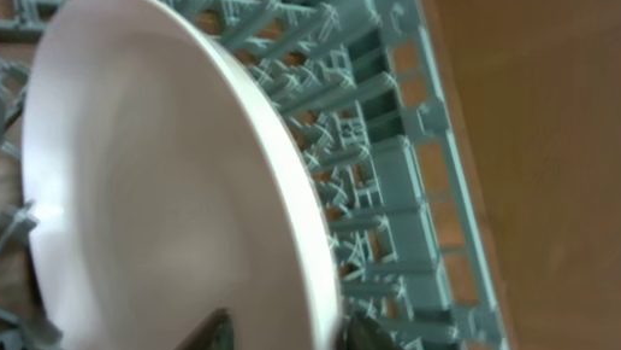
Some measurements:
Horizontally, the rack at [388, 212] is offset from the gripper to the right.
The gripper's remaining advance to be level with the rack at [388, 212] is 26.7 cm.
